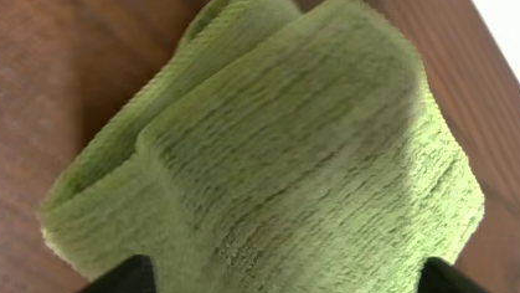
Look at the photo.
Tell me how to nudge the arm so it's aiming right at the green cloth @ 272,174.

0.2 cm left, then 0.5 cm up.

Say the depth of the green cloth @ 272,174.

Around 12.7 cm.

